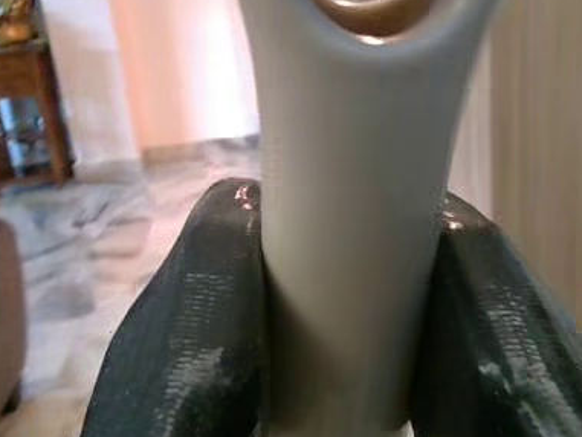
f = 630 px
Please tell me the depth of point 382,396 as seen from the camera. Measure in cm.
8.0
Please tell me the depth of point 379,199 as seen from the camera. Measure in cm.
6.3
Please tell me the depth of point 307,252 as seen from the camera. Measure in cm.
6.7
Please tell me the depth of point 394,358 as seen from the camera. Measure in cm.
7.7
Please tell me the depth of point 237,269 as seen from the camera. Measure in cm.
6.5
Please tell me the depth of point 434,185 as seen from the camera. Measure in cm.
6.8
